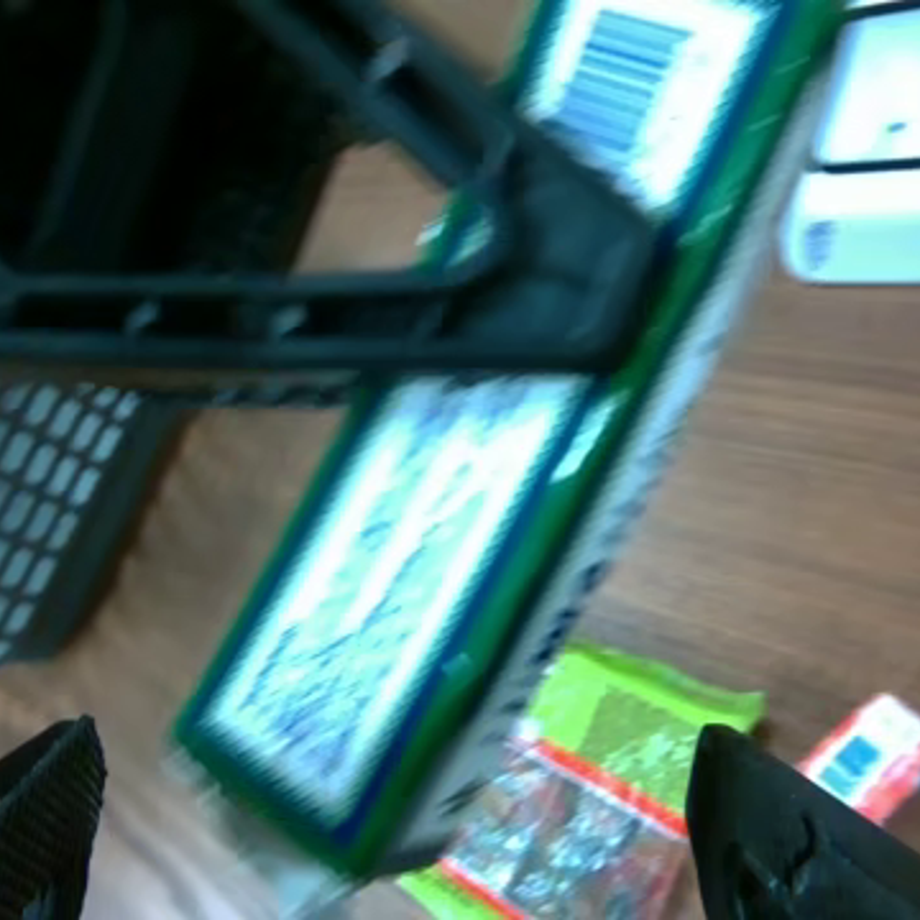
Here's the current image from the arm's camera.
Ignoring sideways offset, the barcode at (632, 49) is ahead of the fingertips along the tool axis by 0.5 inches.
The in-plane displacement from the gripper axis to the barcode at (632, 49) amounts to 0.9 inches to the right and 2.9 inches up.
